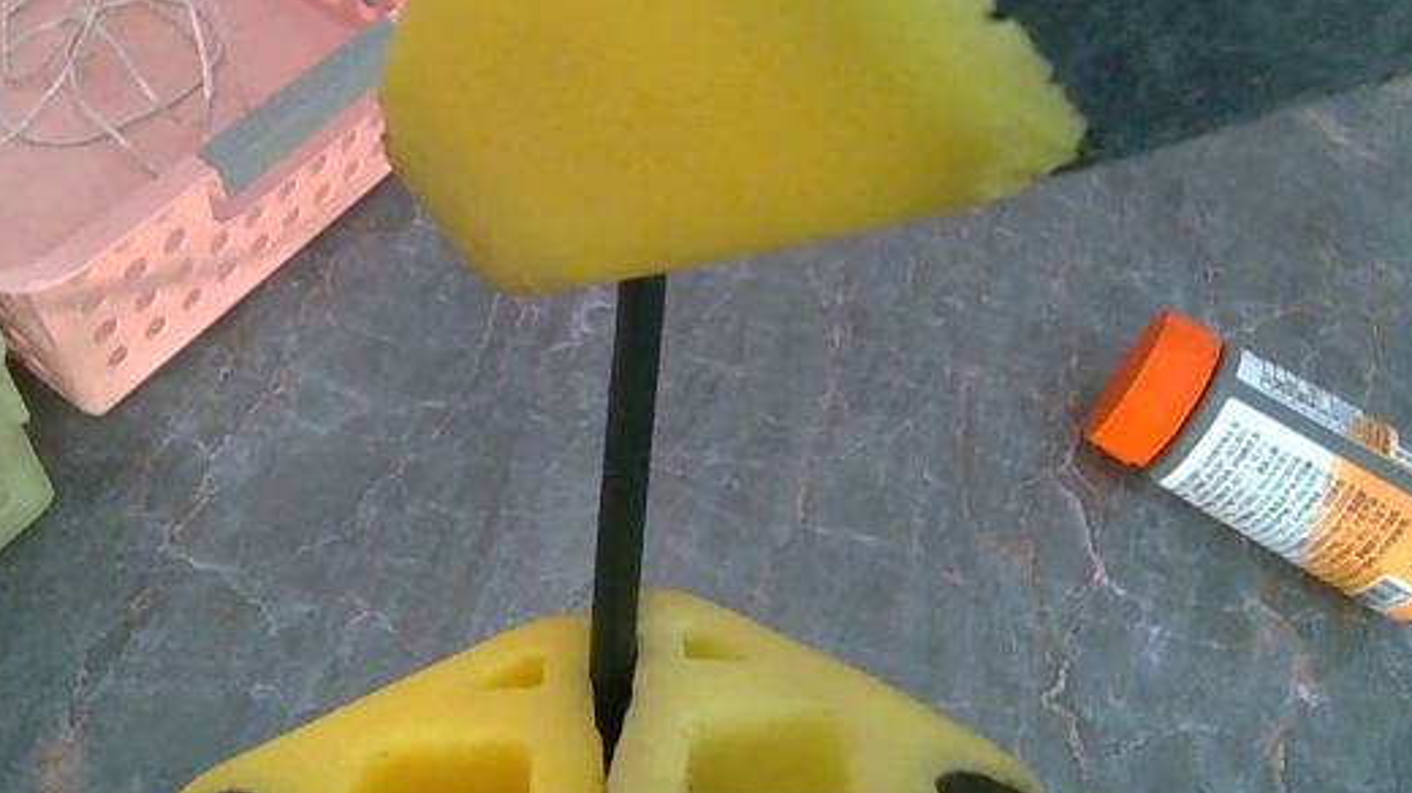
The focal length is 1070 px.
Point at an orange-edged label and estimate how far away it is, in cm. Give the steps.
Location: (1258, 476)
Endpoints: (1298, 564), (1354, 462)
Size in pixels = √((1354 - 1298)² + (564 - 462)²) = 116 px
Actual size ≈ 3.7 cm
Distance = focal length · actual size / size in pixels = 1070 · 3.7 / 116 = 34.1 cm
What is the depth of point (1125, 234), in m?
0.437
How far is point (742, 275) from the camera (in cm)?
40.3
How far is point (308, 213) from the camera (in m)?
0.374
